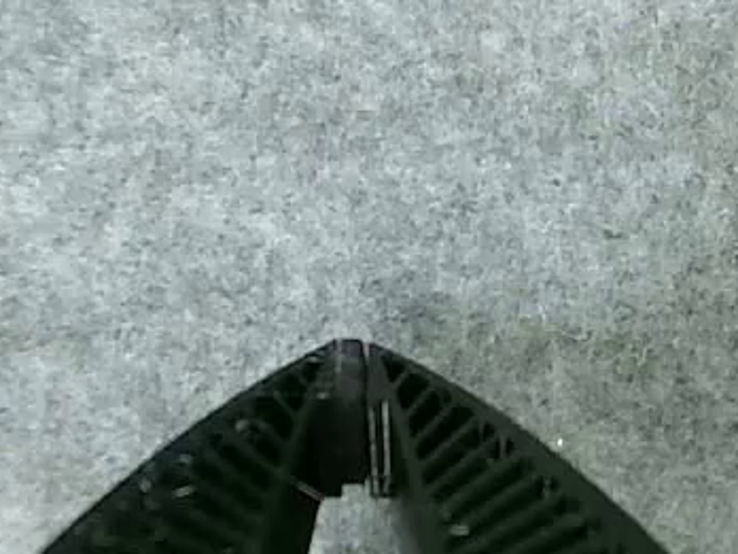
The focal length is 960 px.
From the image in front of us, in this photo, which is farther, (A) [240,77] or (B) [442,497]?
(A) [240,77]

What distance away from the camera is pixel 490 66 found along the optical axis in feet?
0.474

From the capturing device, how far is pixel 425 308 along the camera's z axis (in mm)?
142

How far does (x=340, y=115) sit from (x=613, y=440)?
0.204 ft

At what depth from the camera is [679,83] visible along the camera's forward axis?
5.59 inches

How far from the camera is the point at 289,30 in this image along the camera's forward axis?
0.483ft

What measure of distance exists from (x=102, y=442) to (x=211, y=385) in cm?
1.8

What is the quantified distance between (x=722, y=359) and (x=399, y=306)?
47mm

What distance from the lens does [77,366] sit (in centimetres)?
14.5

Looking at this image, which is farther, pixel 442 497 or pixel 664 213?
pixel 664 213

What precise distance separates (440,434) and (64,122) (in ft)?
0.254

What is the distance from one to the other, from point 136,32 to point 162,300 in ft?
0.137

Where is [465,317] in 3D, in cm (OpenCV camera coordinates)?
(1.4, 0.6, 14.2)

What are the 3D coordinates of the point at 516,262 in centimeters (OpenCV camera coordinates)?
(2.2, -0.2, 14.2)

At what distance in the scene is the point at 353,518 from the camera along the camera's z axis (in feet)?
0.460

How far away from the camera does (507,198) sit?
5.62 inches

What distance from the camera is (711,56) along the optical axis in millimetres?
142

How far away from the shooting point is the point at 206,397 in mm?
144

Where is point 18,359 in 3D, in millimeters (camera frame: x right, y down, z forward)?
(-52, 12, 146)
